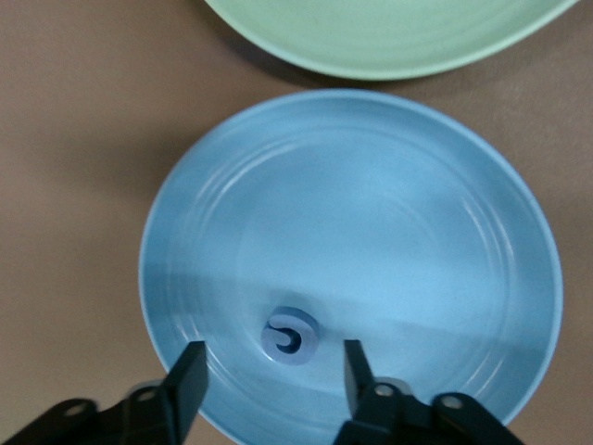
**Question:** Checking: how far is the blue plate at (446, 232) from my camera right now?
**Answer:** 17.9 cm

**Question:** Checking: how far is the blue letter at (289, 335) from my camera right now?
**Answer:** 19.8 cm

**Question:** Checking: how far is the point at (29, 18) from my camera right now?
**Answer:** 19.3 cm

**Question:** Checking: how far is the point at (211, 247) from my camera right now?
**Answer:** 19.9 cm

**Question:** Checking: how far is the point at (414, 139) from my camera right now?
**Answer:** 16.6 cm

